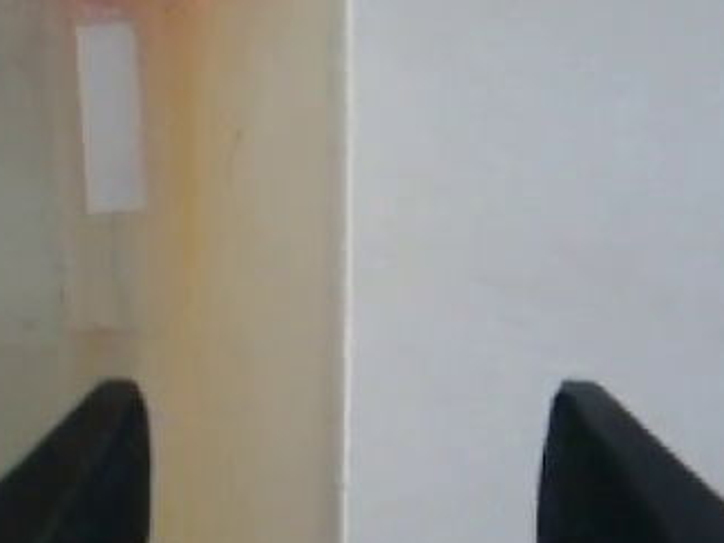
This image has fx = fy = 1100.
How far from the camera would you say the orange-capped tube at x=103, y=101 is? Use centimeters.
28.6 cm

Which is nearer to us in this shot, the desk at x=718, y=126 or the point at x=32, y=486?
the point at x=32, y=486

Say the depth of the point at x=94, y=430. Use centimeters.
10.4 cm

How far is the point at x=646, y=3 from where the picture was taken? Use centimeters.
32.6 cm

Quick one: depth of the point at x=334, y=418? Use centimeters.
29.7 cm

